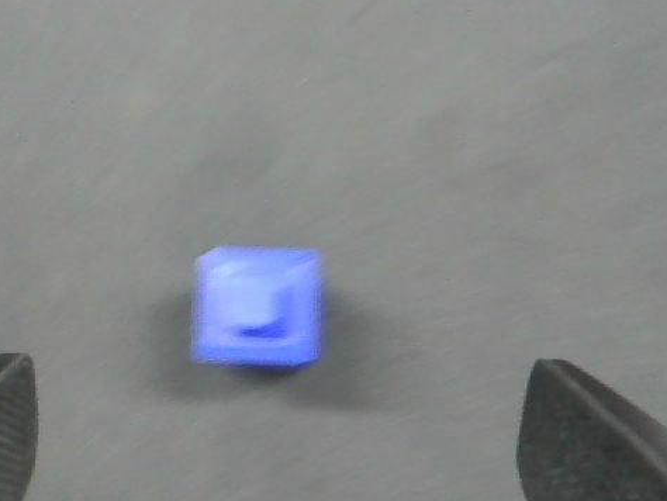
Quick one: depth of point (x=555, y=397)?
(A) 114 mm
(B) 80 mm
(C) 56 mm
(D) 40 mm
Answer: (A)
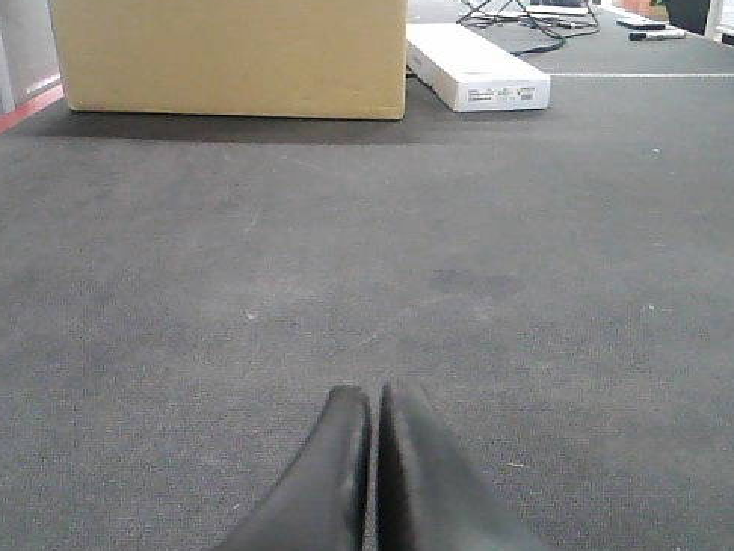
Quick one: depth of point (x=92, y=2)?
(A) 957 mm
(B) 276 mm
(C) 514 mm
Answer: (A)
